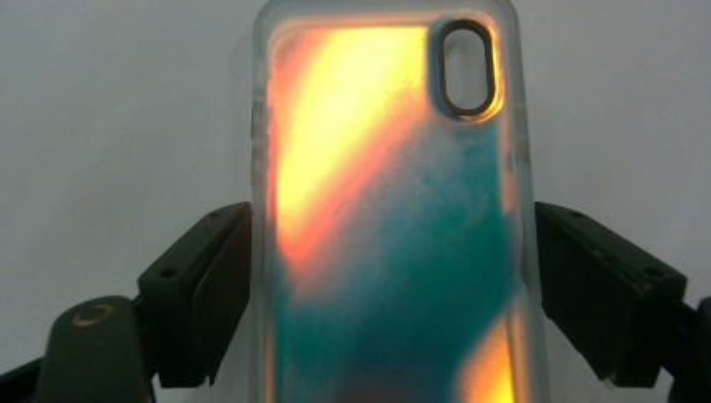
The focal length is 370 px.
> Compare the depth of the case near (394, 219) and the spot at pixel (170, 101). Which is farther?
spot at pixel (170, 101)
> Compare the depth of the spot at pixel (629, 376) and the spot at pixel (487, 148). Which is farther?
spot at pixel (487, 148)
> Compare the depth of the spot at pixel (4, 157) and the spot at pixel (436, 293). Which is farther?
spot at pixel (4, 157)
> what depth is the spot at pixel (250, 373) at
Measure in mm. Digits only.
82
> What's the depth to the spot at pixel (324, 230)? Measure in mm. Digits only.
87
